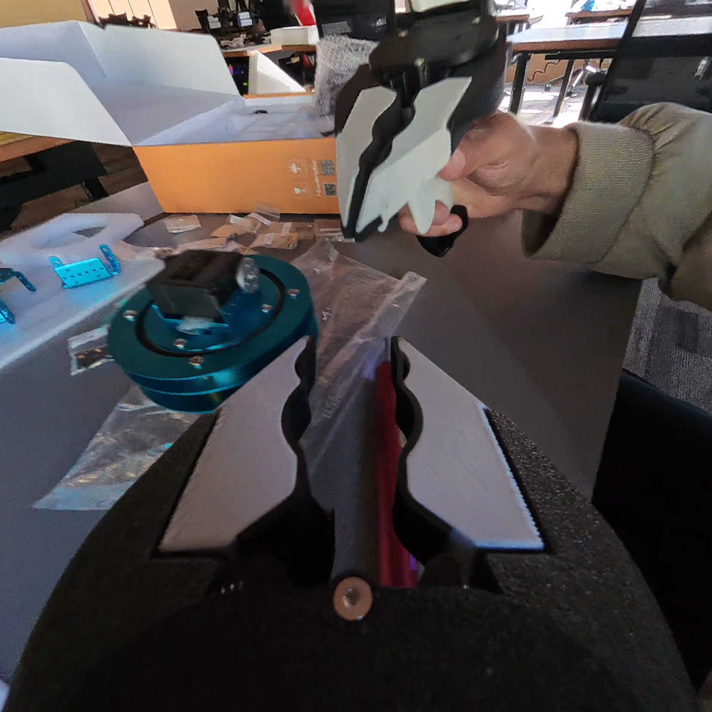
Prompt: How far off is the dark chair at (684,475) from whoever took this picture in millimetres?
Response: 325

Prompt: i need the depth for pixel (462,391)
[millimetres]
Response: 101

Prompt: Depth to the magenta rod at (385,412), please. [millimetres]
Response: 219

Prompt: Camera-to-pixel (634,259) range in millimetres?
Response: 290

